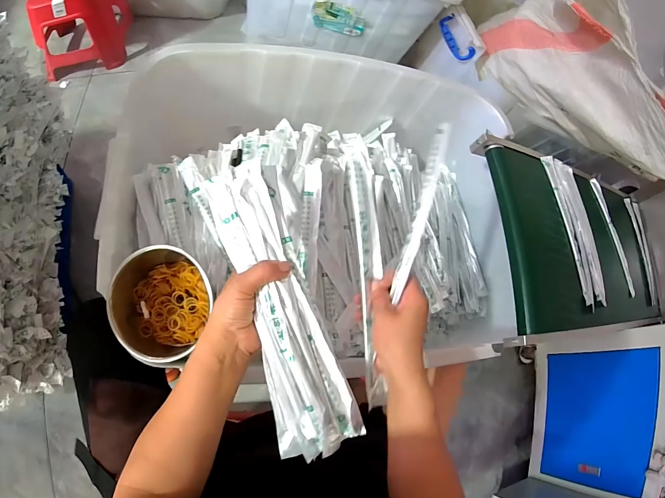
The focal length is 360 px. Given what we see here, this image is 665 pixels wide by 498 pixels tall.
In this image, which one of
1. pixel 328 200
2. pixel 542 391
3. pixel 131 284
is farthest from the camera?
pixel 542 391

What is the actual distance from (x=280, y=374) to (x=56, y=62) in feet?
3.849

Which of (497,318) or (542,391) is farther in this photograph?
(542,391)

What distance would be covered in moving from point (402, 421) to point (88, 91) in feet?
3.870

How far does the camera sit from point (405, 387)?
1.026 feet

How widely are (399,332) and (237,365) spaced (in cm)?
15.8

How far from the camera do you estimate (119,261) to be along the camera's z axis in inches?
15.18

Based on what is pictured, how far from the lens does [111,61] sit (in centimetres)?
83.0

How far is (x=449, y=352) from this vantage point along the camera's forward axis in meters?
0.467

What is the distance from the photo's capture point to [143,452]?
9.34 inches

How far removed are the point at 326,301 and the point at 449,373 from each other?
21.8 centimetres

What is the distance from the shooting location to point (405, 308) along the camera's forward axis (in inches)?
13.42

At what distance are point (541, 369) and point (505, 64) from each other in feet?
2.696

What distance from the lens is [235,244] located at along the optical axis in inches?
13.19

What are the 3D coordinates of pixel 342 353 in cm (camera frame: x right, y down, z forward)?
(1.6, 14.7, 48.9)

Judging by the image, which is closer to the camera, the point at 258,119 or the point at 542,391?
the point at 258,119

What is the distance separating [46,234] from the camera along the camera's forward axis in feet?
1.543

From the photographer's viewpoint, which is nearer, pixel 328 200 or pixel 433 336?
pixel 328 200

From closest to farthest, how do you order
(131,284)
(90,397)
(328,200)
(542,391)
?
1. (90,397)
2. (131,284)
3. (328,200)
4. (542,391)

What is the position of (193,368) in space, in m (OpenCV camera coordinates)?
(-0.128, 0.111, 0.300)

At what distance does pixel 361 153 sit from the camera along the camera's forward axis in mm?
389

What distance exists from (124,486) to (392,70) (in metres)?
0.705

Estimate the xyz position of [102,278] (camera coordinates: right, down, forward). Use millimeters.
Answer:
(-274, 31, 360)
